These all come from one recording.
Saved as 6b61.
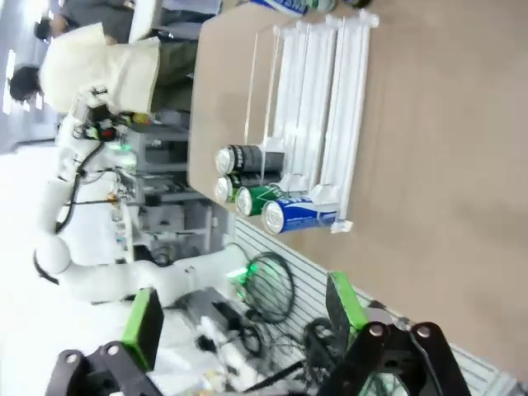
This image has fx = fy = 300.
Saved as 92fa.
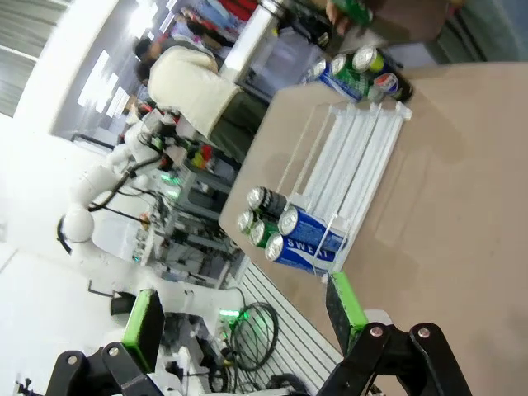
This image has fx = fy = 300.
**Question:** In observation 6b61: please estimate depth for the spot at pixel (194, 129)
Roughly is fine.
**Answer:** The distance from the camera to the spot at pixel (194, 129) is 99 cm.

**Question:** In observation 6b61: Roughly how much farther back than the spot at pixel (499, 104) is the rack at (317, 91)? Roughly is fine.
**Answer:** Relative to the spot at pixel (499, 104), the rack at (317, 91) is further back by 25 cm.

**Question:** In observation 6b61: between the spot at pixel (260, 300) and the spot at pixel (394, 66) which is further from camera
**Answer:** Of the spot at pixel (260, 300) and the spot at pixel (394, 66), the more remote from the camera is the spot at pixel (260, 300).

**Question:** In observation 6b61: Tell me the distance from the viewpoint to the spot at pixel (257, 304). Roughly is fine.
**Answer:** Relative to the camera, the spot at pixel (257, 304) sits at a depth of 102 cm.

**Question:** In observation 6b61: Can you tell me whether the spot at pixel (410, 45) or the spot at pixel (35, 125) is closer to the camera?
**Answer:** Comparing the spot at pixel (410, 45) and the spot at pixel (35, 125), the smaller distance from the camera belongs to the spot at pixel (410, 45).

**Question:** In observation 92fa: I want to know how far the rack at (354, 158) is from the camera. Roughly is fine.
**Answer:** The distance from the camera to the rack at (354, 158) comes out to 63 cm.

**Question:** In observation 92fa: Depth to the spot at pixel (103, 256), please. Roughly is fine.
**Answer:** The distance between the lens and the spot at pixel (103, 256) is 87 cm.

